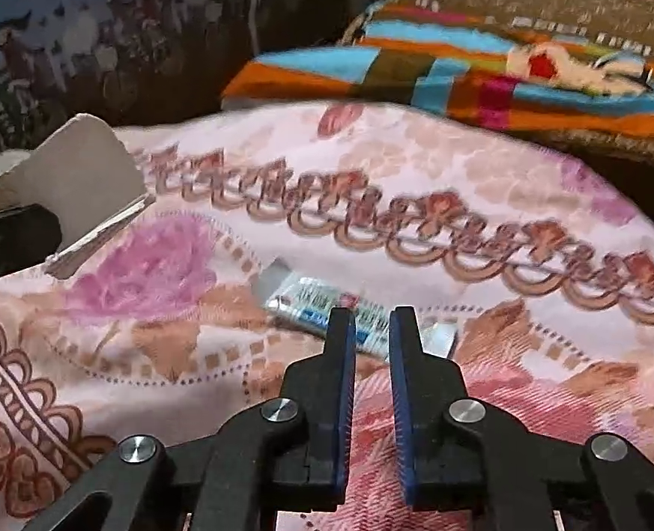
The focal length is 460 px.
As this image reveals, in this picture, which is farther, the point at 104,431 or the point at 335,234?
the point at 335,234

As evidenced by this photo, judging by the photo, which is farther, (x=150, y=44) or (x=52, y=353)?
(x=150, y=44)

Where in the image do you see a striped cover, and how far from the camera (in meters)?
[595, 63], 0.639 meters

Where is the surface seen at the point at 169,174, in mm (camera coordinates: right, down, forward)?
(-95, -52, 263)

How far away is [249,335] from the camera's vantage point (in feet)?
0.569

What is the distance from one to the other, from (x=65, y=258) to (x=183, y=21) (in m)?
1.027

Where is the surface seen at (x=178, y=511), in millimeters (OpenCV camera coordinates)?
(-26, 44, 70)

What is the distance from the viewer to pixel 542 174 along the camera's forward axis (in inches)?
8.13

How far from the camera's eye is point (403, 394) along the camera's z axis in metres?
0.091

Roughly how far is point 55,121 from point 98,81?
12.7cm

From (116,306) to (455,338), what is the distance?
0.147m

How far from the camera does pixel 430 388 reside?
0.293 ft

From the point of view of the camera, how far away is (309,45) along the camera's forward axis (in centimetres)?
147.5

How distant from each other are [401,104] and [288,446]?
514mm

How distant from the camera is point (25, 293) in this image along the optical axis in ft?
0.684

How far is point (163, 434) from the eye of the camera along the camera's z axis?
0.473ft

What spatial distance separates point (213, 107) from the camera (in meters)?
1.126

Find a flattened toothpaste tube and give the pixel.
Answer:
(325, 306)

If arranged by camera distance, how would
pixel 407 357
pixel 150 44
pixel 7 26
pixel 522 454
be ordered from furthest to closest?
pixel 150 44, pixel 7 26, pixel 407 357, pixel 522 454
